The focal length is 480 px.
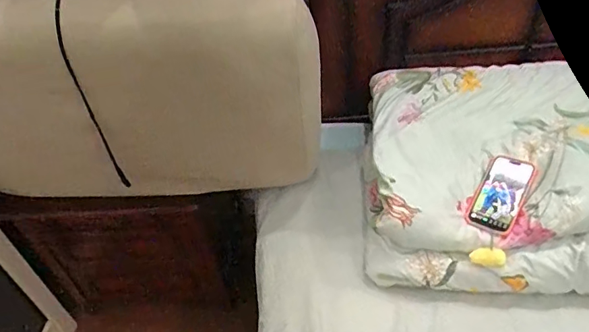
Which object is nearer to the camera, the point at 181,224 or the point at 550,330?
the point at 550,330

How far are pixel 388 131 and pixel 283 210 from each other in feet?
1.118

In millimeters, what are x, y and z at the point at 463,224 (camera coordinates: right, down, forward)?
(305, 105, 858)

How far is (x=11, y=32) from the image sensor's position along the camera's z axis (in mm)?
874

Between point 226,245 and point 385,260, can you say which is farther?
point 226,245

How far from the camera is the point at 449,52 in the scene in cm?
118.7

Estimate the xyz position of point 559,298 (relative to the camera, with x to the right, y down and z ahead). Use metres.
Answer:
(0.499, 0.250, 0.899)

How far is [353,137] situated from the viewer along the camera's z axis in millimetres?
1308

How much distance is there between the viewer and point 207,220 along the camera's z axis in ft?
4.109

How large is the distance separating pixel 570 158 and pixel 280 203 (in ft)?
2.042

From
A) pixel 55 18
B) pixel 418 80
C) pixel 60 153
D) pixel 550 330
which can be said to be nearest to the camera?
pixel 55 18

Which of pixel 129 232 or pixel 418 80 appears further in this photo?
pixel 129 232

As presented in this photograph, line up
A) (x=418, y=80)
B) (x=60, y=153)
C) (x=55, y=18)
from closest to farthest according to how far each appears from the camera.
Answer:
(x=55, y=18) < (x=418, y=80) < (x=60, y=153)

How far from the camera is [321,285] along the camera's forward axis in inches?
39.02

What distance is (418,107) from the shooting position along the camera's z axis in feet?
3.255

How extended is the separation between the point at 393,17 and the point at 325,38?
0.572 feet

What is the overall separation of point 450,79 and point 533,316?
0.503 metres

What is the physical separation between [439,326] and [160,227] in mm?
724

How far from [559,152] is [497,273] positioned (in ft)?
0.801

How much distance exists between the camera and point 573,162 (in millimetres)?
829

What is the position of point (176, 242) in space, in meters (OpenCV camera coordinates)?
(-0.312, 0.203, 1.266)

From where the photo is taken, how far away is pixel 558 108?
0.986 meters

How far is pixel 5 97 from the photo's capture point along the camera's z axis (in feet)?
3.574
